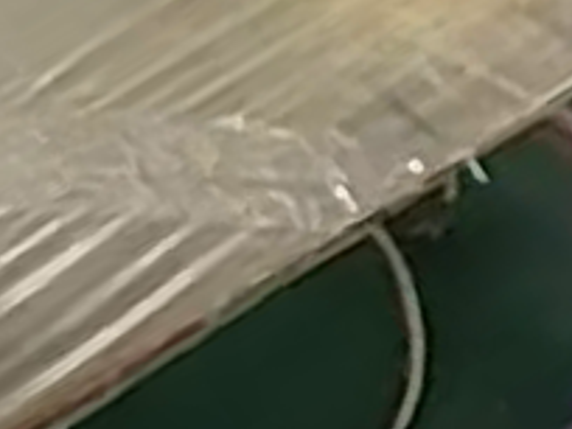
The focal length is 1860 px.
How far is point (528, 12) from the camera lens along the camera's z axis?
1.106m

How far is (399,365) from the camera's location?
184.7cm

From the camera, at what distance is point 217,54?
1088mm

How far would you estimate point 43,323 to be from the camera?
90.8 cm

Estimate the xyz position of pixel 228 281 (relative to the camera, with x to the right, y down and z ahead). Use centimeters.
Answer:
(-2.9, 3.4, 94.6)

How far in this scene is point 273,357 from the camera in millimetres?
1748

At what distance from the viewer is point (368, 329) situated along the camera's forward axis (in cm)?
181.0

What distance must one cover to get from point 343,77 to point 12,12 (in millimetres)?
208

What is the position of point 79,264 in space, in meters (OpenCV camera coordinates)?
(-0.104, 0.026, 0.941)

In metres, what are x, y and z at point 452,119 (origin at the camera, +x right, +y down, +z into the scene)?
(0.092, -0.053, 1.045)

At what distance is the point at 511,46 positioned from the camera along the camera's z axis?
109.8 centimetres

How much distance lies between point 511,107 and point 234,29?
0.170 metres

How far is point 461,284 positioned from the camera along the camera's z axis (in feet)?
6.699

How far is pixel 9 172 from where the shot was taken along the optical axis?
39.22 inches

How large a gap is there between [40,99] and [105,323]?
19.3 cm
